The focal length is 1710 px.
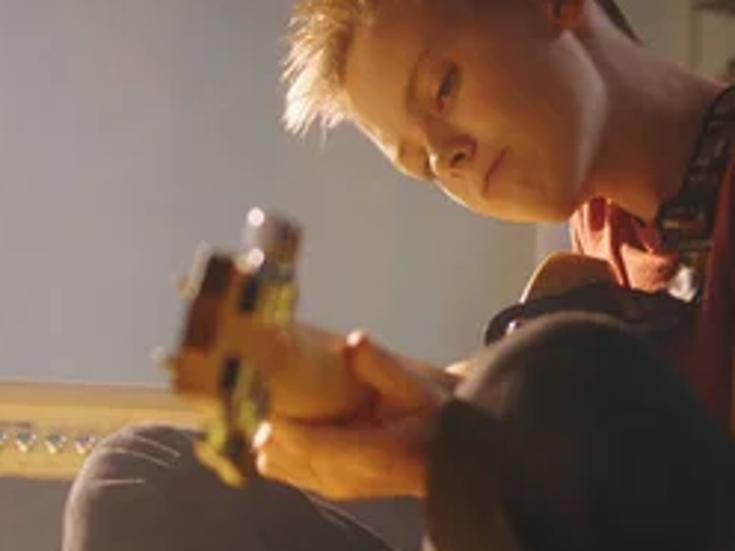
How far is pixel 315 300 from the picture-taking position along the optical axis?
7.07ft

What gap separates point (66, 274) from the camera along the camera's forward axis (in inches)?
78.1

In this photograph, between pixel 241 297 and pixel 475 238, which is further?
pixel 475 238

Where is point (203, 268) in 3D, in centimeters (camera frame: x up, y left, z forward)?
(0, 4, 47)

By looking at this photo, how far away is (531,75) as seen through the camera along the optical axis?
35.0 inches

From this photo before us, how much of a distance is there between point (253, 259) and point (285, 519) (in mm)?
378

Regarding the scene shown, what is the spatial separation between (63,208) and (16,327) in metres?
0.15

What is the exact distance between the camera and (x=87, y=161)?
2008mm

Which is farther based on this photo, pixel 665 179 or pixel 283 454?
pixel 665 179

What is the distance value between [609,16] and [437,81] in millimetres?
151

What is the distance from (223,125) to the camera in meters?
2.09

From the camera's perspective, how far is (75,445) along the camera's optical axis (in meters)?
1.29

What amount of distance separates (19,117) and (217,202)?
0.83ft

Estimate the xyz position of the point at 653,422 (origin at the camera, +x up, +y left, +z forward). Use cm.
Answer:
(-4, -9, 51)

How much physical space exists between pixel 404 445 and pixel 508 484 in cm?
7

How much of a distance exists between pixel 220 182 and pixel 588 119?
3.98 ft

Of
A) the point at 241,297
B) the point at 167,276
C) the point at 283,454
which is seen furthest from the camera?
the point at 167,276

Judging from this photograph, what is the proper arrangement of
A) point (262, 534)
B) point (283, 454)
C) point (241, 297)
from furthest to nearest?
point (262, 534) > point (283, 454) > point (241, 297)

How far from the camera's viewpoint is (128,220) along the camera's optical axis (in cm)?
203

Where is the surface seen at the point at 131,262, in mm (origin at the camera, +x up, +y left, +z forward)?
(16, 271, 2025)

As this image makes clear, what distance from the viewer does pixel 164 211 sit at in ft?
6.72

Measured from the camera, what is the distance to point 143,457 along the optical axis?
0.85 meters

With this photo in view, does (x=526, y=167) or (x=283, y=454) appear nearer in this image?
(x=283, y=454)
